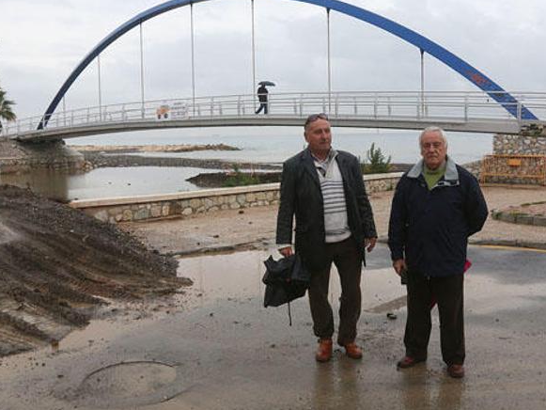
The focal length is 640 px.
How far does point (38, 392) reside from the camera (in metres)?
4.01

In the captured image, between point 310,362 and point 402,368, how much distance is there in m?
0.64

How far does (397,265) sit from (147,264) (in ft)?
13.9

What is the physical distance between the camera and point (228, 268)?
7.85 m

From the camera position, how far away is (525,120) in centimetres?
2133

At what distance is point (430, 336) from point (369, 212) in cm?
120

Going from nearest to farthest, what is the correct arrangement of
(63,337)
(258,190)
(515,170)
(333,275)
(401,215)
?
1. (401,215)
2. (63,337)
3. (333,275)
4. (258,190)
5. (515,170)

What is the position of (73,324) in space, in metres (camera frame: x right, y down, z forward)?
(-1.65, 1.00, 5.44)

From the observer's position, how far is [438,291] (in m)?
4.15

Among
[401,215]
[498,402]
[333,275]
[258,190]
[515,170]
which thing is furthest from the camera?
[515,170]

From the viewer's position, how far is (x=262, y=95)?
33.2m

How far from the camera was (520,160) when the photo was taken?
20545 mm

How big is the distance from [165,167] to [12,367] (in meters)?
55.4

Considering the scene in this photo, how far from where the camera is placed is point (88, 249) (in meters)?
7.97

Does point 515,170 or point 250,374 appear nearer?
point 250,374

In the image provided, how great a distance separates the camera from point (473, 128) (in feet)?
76.7

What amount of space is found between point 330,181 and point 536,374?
183 cm

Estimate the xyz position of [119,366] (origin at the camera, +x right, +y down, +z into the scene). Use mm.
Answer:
(-1047, 1106, 4470)

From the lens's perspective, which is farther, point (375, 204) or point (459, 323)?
point (375, 204)

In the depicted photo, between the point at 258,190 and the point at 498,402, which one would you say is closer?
the point at 498,402

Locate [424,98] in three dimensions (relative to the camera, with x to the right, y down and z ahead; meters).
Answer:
(6.40, -4.52, 26.72)

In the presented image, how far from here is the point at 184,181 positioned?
121 feet

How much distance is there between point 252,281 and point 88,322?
2.06 m
